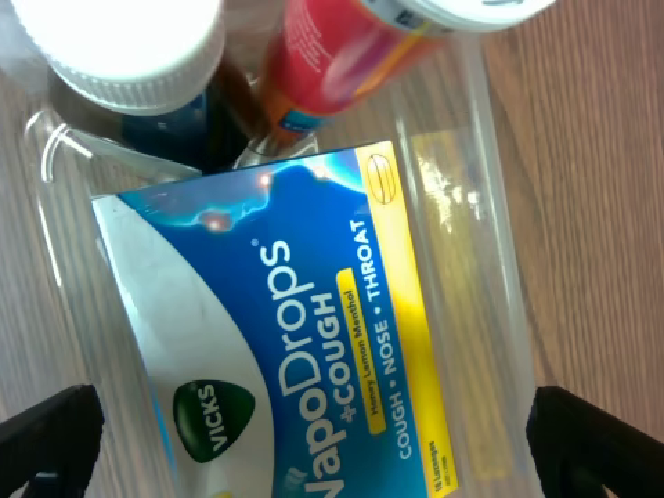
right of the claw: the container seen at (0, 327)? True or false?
False.

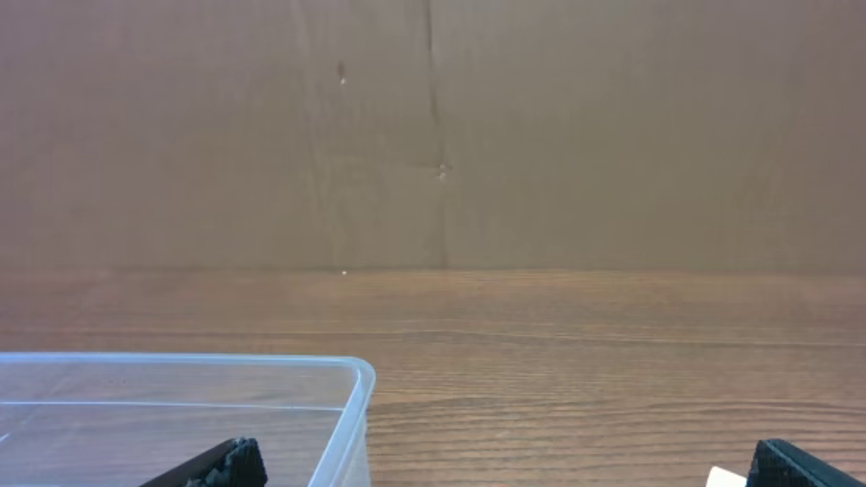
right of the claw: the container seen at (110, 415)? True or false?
False.

